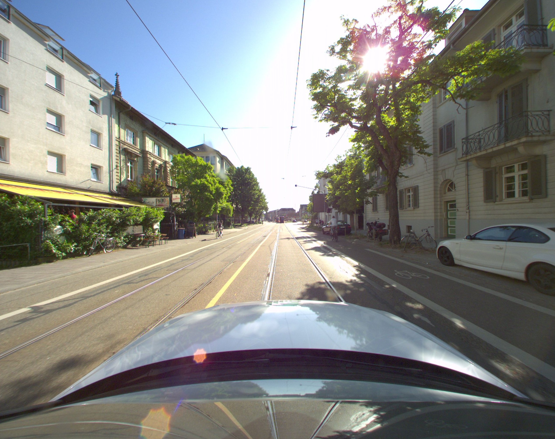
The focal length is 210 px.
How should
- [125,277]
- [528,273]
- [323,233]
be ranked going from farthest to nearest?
[323,233] > [125,277] > [528,273]

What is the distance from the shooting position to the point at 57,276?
6996 millimetres

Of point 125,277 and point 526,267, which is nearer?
point 526,267

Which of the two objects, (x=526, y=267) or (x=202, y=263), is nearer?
(x=526, y=267)

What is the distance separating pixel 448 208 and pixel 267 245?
38.9 feet

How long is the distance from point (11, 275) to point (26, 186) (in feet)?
27.5

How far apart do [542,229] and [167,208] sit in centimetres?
2082

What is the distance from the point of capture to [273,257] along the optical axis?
8932 mm

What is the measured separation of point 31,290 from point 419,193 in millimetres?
19705

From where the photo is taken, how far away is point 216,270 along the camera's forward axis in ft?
22.1

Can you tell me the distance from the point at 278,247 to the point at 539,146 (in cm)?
1172

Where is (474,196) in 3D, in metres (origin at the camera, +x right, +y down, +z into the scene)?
(10.55, -1.22, 11.24)

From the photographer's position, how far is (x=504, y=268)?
16.1 feet

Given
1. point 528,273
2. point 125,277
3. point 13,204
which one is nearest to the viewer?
point 528,273

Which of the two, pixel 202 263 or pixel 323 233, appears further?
pixel 323 233

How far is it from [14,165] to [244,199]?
129 ft

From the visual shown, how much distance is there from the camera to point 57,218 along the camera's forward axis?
9.49 metres

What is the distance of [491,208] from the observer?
10.3 m

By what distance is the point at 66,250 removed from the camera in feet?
31.7

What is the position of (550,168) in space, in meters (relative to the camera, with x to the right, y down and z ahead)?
(10.44, -1.93, 7.97)

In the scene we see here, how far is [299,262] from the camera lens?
7.39m

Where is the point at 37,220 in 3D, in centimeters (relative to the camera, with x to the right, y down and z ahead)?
(-989, 5, 891)

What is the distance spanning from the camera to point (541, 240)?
4.23m
